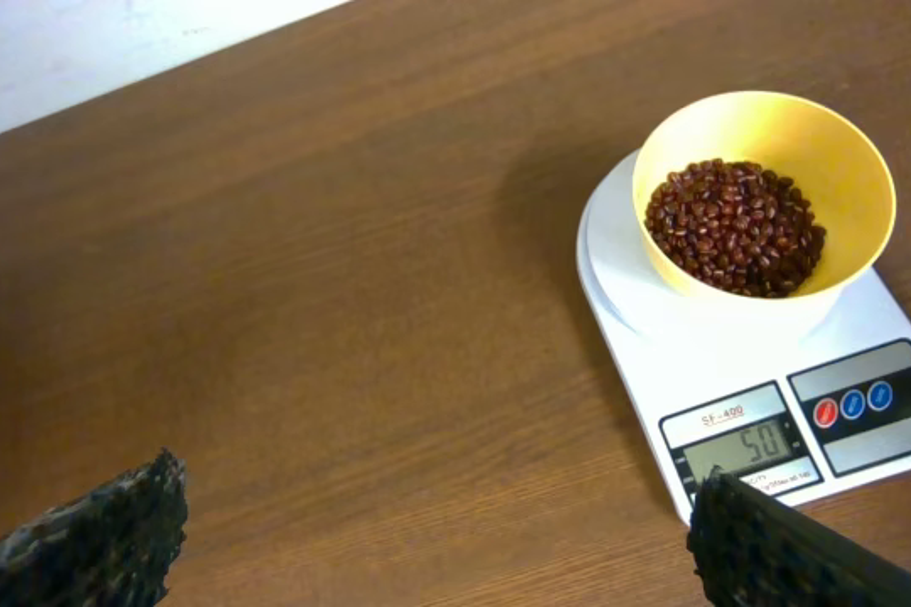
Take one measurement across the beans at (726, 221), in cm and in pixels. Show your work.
Physical span ≈ 9.2 cm
Opposite edges: (655, 191), (818, 260)
Span in the image = √((818 - 655)² + (260 - 191)²) = 177 px
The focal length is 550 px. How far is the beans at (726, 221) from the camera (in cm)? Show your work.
Distance = focal length × physical span / span in the image = 550 × 9.2 / 177 = 28.6 cm
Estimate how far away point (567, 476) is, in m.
0.318
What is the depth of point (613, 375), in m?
0.334
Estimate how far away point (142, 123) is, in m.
0.481
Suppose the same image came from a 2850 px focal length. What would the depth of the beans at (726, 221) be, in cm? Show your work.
Distance = focal length × physical span / span in the image = 2850 × 9.2 / 177 = 148.1 cm
